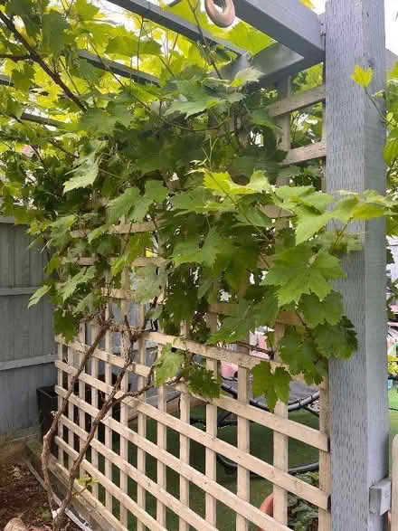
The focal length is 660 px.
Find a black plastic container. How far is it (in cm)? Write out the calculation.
Position in the image: (46, 410)
Opposite edges: (45, 387), (54, 455)
Size in the image = sqrt((54 - 45)^2 + (455 - 387)^2) = 69 px
Actual size: about 36.6 cm
Depth = focal length * actual size / size in the image = 660 * 36.6 / 69 = 350.1 cm
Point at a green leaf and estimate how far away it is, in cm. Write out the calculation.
Position in the image: (303, 274)
Opposite edges: (263, 281), (340, 267)
Size in the image = sqrt((340 - 263)^2 + (281 - 267)^2) = 78 px
Actual size: about 15.9 cm
Depth = focal length * actual size / size in the image = 660 * 15.9 / 78 = 134.5 cm
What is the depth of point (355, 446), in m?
1.50
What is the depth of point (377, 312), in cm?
151.8
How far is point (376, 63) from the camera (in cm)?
149.7
